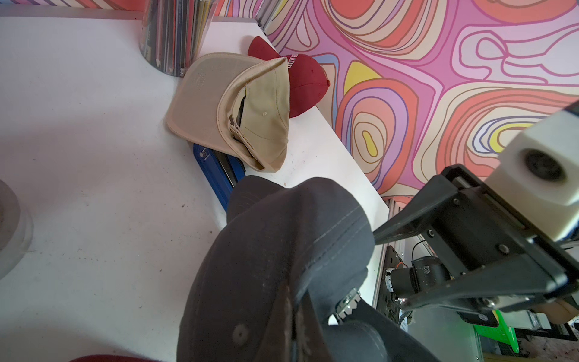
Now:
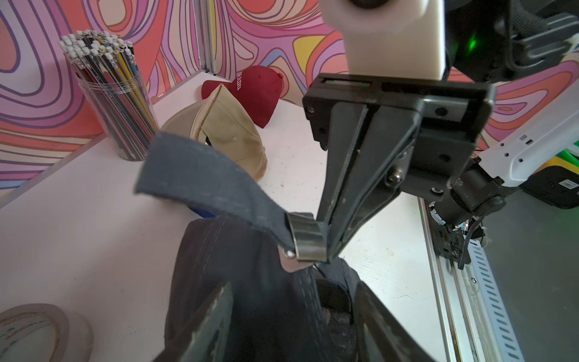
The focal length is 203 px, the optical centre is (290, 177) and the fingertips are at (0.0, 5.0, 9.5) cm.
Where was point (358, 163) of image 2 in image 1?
[477, 273]
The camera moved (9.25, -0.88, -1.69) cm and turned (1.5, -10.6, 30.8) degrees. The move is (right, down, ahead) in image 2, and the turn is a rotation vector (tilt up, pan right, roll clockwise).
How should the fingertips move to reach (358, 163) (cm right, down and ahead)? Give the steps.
In image 1: (477, 273)
Lens distortion: small
Corrected for the turn = (477, 273) rotated by (-1.5, 10.6, -30.8) degrees = (597, 154)
Parallax in x = 597 - 358 = 239 px
Pixels from centre = 597 - 290 = 307 px
Depth = (focal length * move right - pixels from centre * move ahead) / parallax = (203 * 9.25 - 307 * (-1.69)) / 239 = (1877.75 - (-518.83)) / 239 = 2396.58 / 239 = 10.0 cm
Right of the camera = (x - centre x) * depth / focal length = (358 - 290) * 10.0 / 203 = 3.3 cm
Down from the camera = (y - centre y) * depth / focal length = (163 - 177) * 10.0 / 203 = -0.7 cm
From the fingertips = (right, down, depth) - fingertips = (3.3, -0.7, 10.0) - (0.0, 5.0, 9.5) = (3.3, -5.7, 0.5) cm
Between the fingers? no
